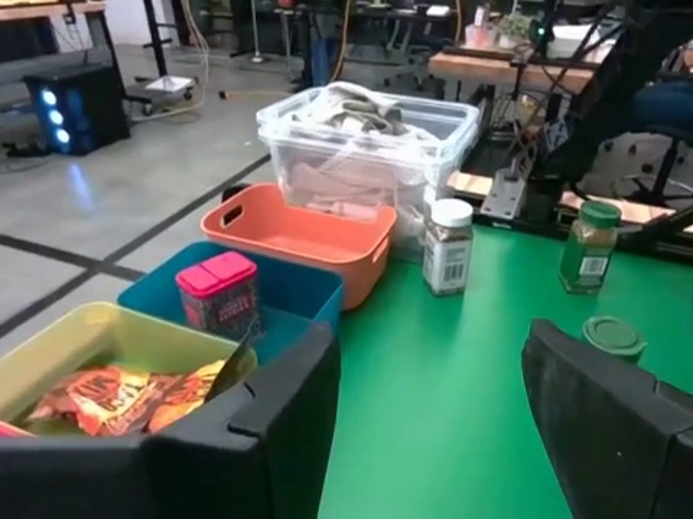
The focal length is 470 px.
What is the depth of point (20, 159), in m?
2.933
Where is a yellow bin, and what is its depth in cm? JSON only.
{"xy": [104, 333], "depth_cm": 42.4}
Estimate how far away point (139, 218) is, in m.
2.359
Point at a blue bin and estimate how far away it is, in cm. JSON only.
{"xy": [301, 289], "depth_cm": 49.8}
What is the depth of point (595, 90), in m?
0.522
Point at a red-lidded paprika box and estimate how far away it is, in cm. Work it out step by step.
Location: (217, 283)
Edges: (186, 309), (255, 290)
Apparent size = √((255 - 186)² + (309 - 290)²) = 72 px
Real size ≈ 6.5 cm
Depth = focal length × real size / apparent size = 470 × 6.5 / 72 = 42.4 cm
